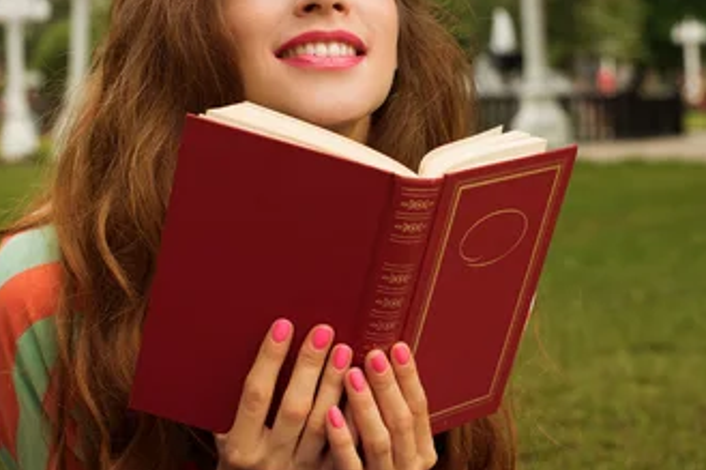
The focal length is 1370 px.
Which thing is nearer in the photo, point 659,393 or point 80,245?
point 80,245

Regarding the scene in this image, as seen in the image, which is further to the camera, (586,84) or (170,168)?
(586,84)

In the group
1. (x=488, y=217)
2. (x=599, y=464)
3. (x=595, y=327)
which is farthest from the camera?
(x=595, y=327)

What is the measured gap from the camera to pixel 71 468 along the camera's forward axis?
1799 millimetres

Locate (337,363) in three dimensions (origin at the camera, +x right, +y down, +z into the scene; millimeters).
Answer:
(-17, 151, 1624)

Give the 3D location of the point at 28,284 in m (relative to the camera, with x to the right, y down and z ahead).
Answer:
(-0.40, 0.06, 1.76)

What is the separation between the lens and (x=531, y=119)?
18.5 meters

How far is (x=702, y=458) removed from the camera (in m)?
4.15

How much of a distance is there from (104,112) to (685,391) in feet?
11.7

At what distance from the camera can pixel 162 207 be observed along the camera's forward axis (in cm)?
180

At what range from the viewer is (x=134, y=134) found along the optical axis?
1.83 meters

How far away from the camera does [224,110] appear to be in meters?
1.52

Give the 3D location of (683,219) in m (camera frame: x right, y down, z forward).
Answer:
(2.52, -0.11, 10.35)

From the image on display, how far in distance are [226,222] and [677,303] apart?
550cm

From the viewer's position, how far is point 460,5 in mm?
2427

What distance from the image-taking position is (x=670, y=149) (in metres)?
19.8

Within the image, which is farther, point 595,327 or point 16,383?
point 595,327

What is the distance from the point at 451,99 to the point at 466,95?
0.05 m

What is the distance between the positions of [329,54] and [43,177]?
1.55ft

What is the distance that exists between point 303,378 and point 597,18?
29372 mm

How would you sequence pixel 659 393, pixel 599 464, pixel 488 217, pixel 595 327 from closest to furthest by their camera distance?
pixel 488 217, pixel 599 464, pixel 659 393, pixel 595 327

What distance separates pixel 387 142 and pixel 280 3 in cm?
32

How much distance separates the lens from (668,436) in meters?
4.41
